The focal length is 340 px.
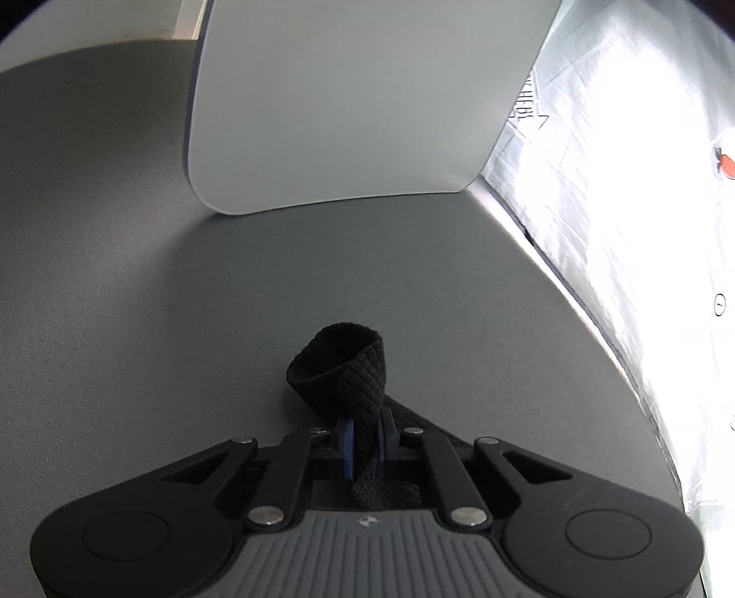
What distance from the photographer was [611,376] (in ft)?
1.244

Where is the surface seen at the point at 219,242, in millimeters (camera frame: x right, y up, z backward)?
(-109, 65, -227)

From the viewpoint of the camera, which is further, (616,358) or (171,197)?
(616,358)

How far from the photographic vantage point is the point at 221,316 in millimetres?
202

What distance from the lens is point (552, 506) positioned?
0.057 meters

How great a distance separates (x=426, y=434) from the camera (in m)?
0.101

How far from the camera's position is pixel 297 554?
0.049 meters

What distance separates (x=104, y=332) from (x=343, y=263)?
0.184 m

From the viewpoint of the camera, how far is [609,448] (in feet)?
1.006

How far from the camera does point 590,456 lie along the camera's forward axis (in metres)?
0.286

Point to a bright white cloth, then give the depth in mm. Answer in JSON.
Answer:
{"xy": [620, 207], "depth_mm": 330}

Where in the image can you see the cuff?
[342, 363]

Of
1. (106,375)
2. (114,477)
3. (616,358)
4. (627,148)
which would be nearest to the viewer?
(114,477)

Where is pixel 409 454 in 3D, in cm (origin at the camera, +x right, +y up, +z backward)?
(1.2, -3.6, -9.6)

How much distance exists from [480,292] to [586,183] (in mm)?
230

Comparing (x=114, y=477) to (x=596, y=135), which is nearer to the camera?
(x=114, y=477)

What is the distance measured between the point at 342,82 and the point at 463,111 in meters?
0.164

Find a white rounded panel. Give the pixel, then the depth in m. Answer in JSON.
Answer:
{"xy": [349, 101], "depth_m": 0.216}

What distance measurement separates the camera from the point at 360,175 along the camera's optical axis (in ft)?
0.959

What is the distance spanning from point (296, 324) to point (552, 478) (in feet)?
0.598
